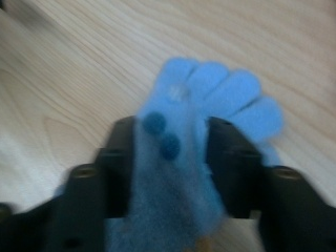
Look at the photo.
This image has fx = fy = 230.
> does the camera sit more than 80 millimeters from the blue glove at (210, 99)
Yes.
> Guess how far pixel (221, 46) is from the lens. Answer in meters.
0.169 meters.
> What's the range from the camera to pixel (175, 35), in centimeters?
17.3 centimeters.
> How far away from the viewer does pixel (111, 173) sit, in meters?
0.071 meters.
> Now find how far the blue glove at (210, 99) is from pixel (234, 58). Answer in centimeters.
6.1 centimeters.
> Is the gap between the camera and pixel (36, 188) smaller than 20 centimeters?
Yes.
